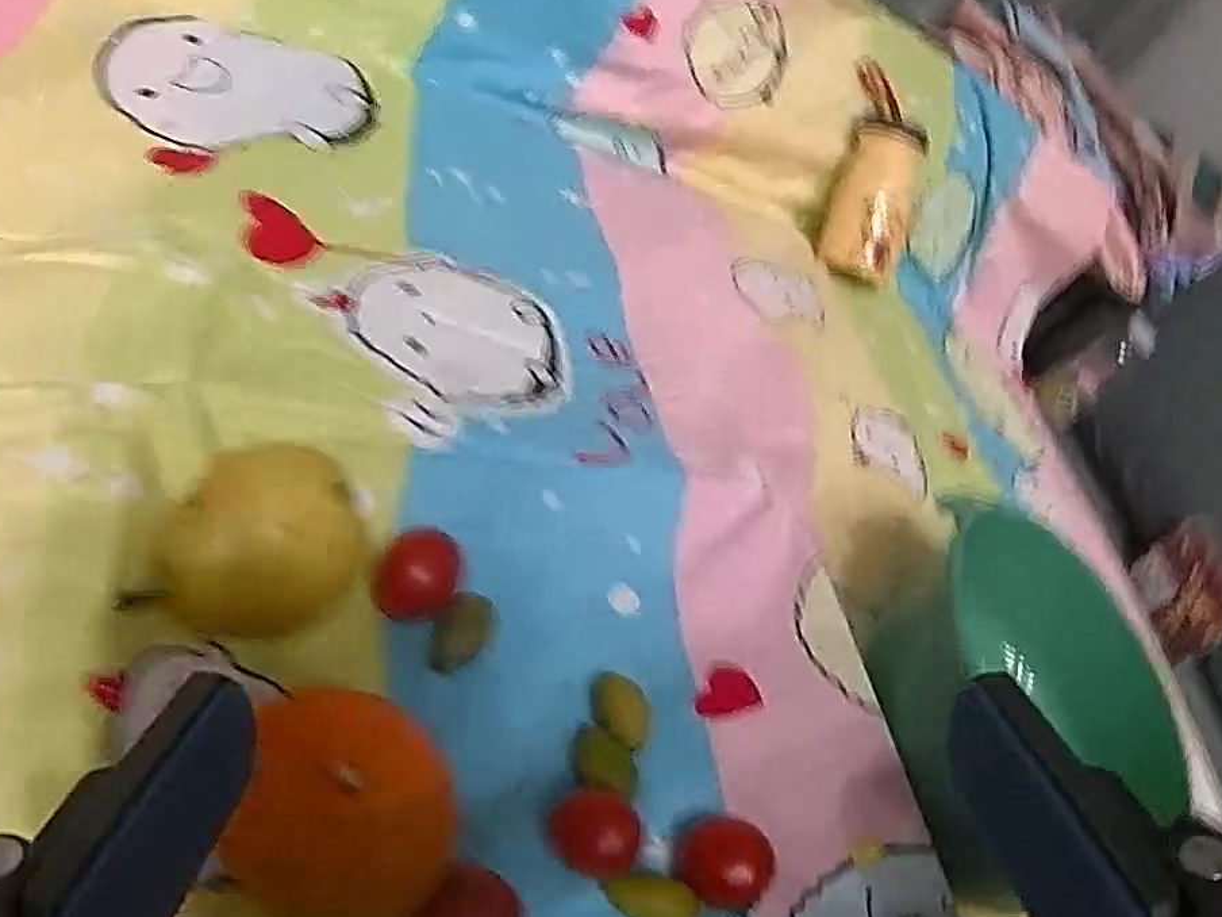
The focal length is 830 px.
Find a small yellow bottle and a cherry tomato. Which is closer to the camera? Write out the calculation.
Small yellow bottle: at (867, 221), depth ~ 64.1 cm
Cherry tomato: at (417, 575), depth ~ 26.5 cm
Depths: 26.5 < 64.1
Closer: cherry tomato
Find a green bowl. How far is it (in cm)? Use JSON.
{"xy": [1017, 606], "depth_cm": 41.6}
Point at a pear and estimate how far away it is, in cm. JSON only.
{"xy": [266, 544], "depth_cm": 21.0}
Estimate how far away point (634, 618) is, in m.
0.322
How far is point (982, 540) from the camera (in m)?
0.394
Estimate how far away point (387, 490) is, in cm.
28.3
